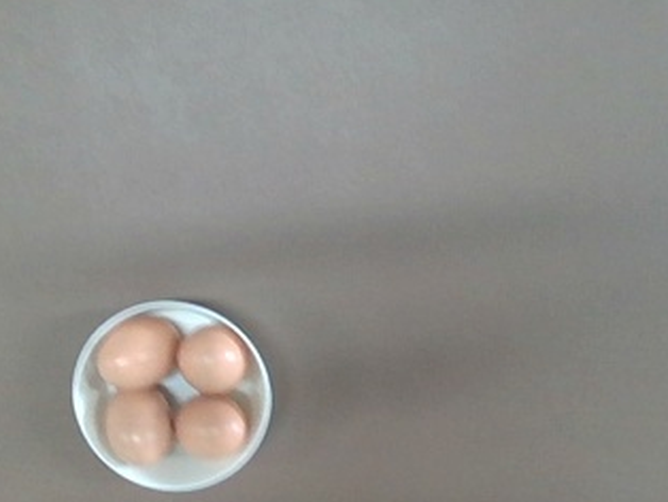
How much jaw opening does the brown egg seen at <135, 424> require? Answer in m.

0.039

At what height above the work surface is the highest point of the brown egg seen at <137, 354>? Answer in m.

0.050

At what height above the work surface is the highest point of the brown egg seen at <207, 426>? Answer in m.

0.048

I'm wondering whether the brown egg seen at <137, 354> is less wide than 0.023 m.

no

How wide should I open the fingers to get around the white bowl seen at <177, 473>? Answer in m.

0.120

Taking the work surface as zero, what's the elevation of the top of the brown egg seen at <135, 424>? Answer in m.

0.048

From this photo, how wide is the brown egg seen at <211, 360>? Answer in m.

0.039

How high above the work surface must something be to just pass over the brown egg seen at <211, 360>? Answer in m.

0.049

